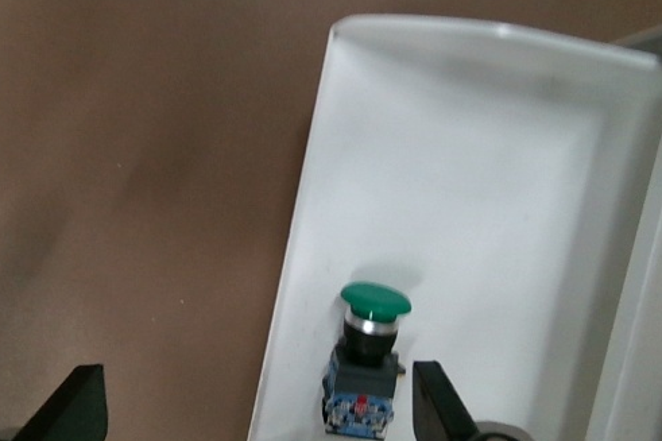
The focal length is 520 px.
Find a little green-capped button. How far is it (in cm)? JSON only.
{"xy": [375, 301], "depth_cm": 27.4}
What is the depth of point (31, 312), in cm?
38.8
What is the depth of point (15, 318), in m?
0.388
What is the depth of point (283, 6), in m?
0.373
